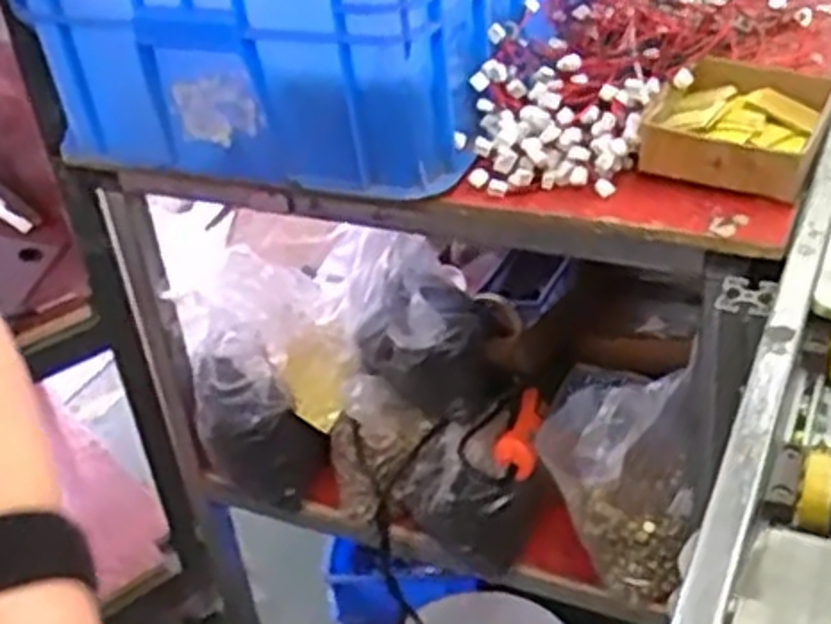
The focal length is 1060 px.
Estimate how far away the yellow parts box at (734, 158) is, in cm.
89.9
